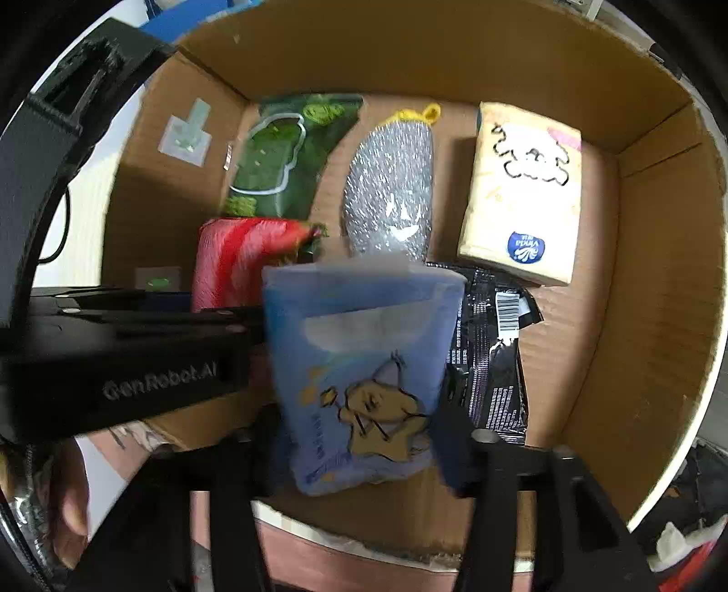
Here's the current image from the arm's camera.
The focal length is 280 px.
Is the camera more than 3.3 inches away from the surface at [456, 196]? Answer: Yes
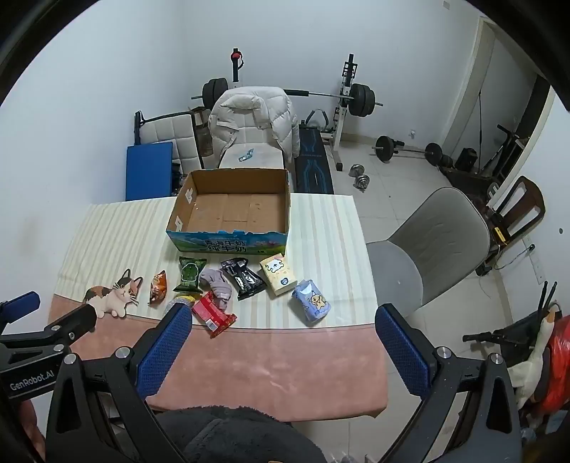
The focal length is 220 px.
Is the camera more than 9.7 inches away from the surface at [261, 317]? Answer: Yes
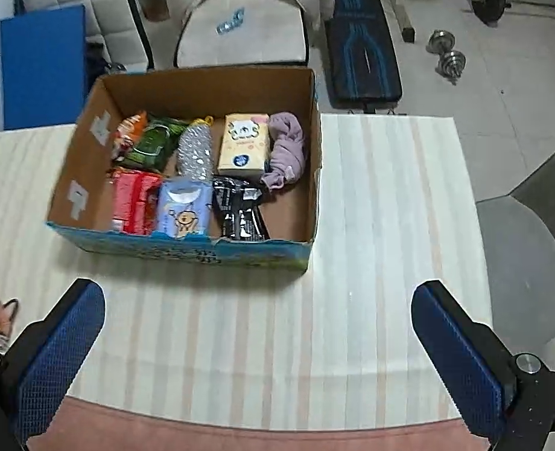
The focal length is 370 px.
Is the camera more than 9 inches away from the surface at [333, 450]? Answer: Yes
